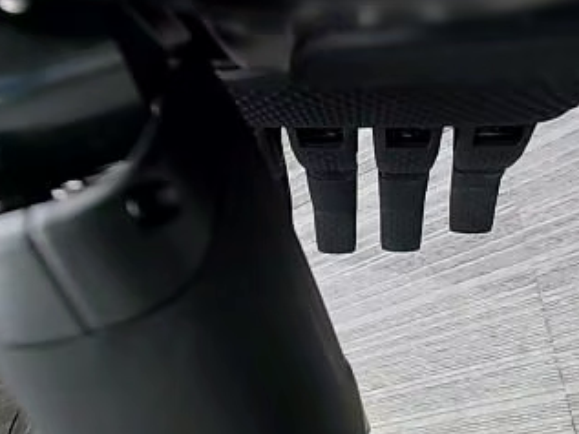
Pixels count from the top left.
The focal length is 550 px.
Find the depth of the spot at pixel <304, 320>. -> About 63 mm
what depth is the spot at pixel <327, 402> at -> About 65 mm
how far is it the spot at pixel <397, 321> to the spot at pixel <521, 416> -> About 223 mm
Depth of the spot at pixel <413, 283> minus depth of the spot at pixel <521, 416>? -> About 165 mm
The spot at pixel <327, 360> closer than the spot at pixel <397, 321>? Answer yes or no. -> Yes
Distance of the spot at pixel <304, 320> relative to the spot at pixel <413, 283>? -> About 741 mm
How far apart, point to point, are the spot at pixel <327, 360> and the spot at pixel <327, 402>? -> About 5 mm
